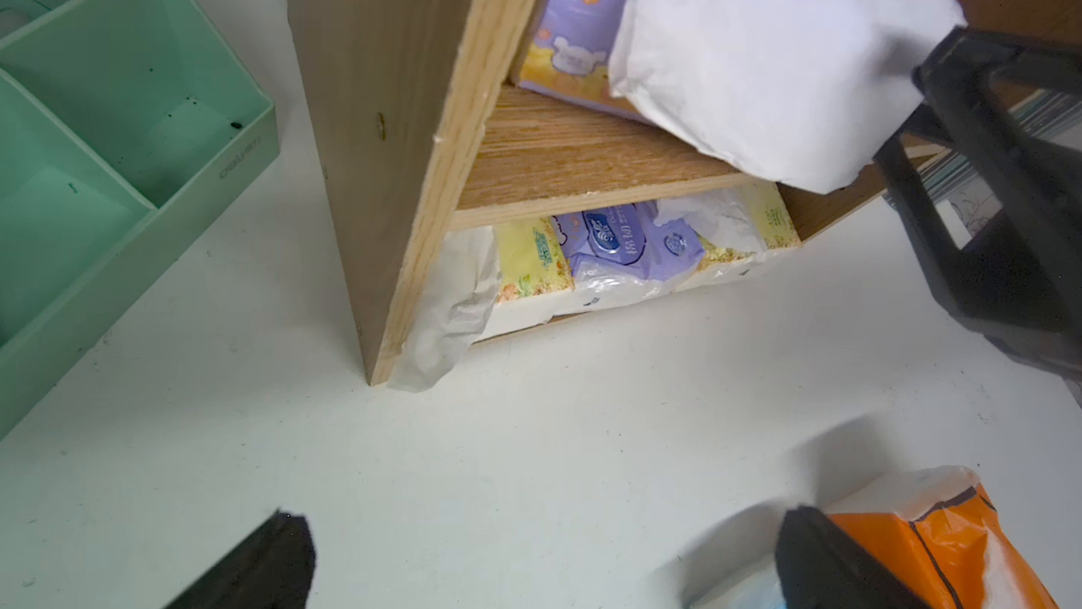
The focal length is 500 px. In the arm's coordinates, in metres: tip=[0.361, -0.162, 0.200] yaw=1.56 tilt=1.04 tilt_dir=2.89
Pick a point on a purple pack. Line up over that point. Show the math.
Purple pack: pixel (564, 63)
Going straight down, the gripper lands at: (409, 550)
Offset right in the image ≈ 0.006 m
Offset up in the image ≈ 0.125 m
Image right, in the arm's axes = (cos(yaw), sin(yaw)) = (cos(1.56), sin(1.56)) = (0.011, 1.000)
Image up, in the arm's axes = (-sin(yaw), cos(yaw)) = (-1.000, 0.011)
Move = offset right · image right + offset up · image up = 0.006 · (0.011, 1.000) + 0.125 · (-1.000, 0.011) = (-0.125, 0.007) m
New position = tip + move = (0.361, -0.162) + (-0.125, 0.007) = (0.236, -0.155) m
Length of the move = √((-0.125)² + 0.007²) = 0.125 m
Lined up to begin with (within 0.02 m)? 0.125 ≥ 0.02, so no
